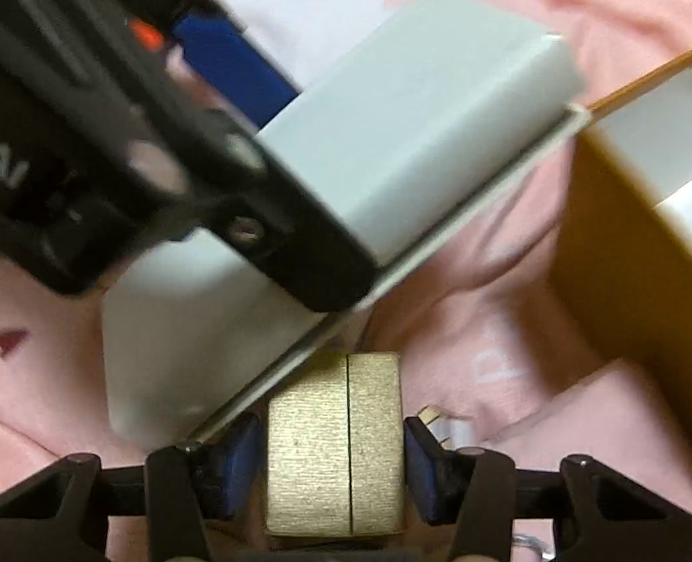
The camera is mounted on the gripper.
Measure how far the surface at 200,479 and the surface at 540,6 are from each other. Report lengths in inches. Answer in JSON.
Answer:
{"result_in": 11.9}
The surface at 200,479 is it farther from camera than the surface at 606,58? Answer in JSON.
Answer:
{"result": false}
Give me the direct distance from the surface at 248,244 to the surface at 360,514. Report lengths in inches. Answer in JSON.
Answer:
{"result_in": 2.9}
I need to know which is nearer the camera, the surface at 540,6 or the surface at 360,514. Answer in JSON.
Answer:
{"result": "surface at 360,514"}
depth of the surface at 647,34 relative to the surface at 386,237, how much more
Report lengths in inches. Answer in JSON.
Answer:
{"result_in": 5.3}
The surface at 248,244 is how far from the camera in inches? Answer in JSON.
Answer:
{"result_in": 3.6}
Using depth, how far is the surface at 647,34 from the surface at 606,58 in inches? Answer in JSON.
Answer:
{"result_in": 1.9}
